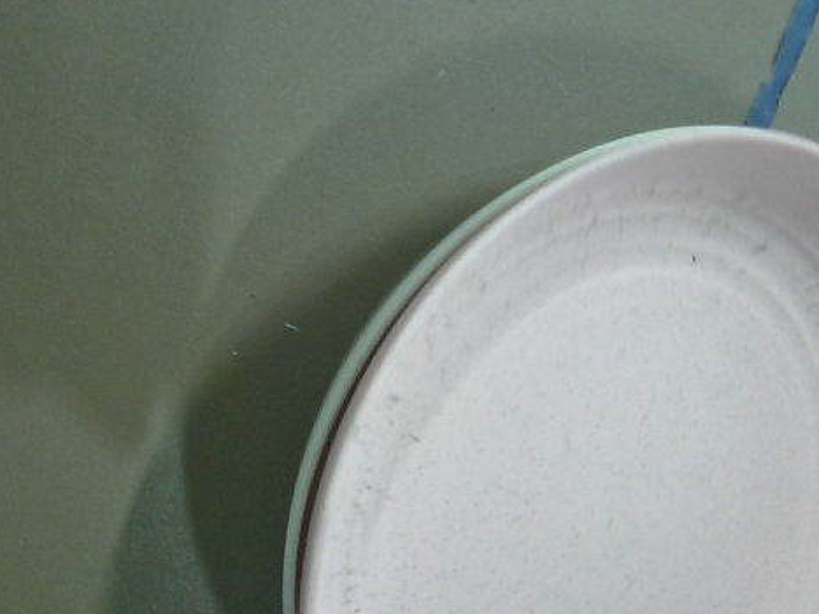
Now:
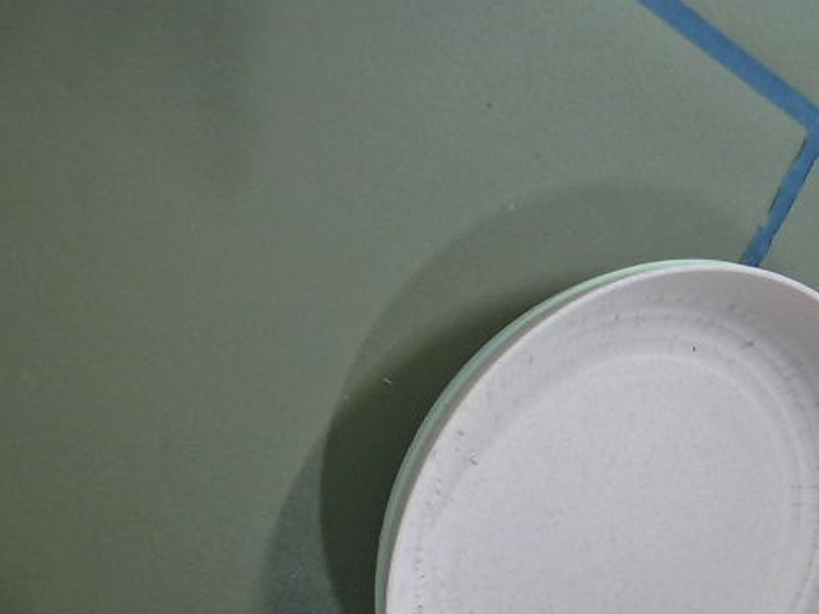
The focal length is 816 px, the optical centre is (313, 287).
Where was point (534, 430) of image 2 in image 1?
[494, 386]
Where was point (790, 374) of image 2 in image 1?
[814, 282]
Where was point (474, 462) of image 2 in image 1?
[416, 439]
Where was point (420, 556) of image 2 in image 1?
[350, 582]
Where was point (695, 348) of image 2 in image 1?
[697, 255]
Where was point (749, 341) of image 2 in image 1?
[764, 241]
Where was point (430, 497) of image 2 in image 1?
[358, 495]
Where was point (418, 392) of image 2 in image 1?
[329, 347]
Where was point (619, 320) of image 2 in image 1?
[600, 221]
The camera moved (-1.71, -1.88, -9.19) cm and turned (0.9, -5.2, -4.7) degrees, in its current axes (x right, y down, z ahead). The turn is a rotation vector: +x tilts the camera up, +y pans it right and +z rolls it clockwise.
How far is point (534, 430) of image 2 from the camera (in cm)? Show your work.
Match in image 1: (494, 386)
Lens distortion: small
Corrected for the turn = (494, 386) rotated by (-0.9, 5.2, 4.7) degrees = (564, 420)
Parallax in x = 564 − 534 = 30 px
Pixels from centre = 564 − 313 = 251 px
Depth = (focal length × move right − pixels from centre × move ahead) ÷ parallax = (816 × (-1.71) − 251 × (-9.19)) ÷ 30 = (-1395.36 − (-2306.69)) ÷ 30 = 911.33 ÷ 30 = 30.4 cm
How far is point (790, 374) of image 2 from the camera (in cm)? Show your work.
Match in image 1: (814, 282)
Lens distortion: small
Corrected for the turn = (814, 282) rotated by (-0.9, 5.2, 4.7) degrees = (921, 342)
Parallax in x = 921 − 790 = 131 px
Pixels from centre = 921 − 313 = 608 px
Depth = (focal length × move right − pixels from centre × move ahead) ÷ parallax = (816 × (-1.71) − 608 × (-9.19)) ÷ 131 = (-1395.36 − (-5587.52)) ÷ 131 = 4192.16 ÷ 131 = 32.0 cm
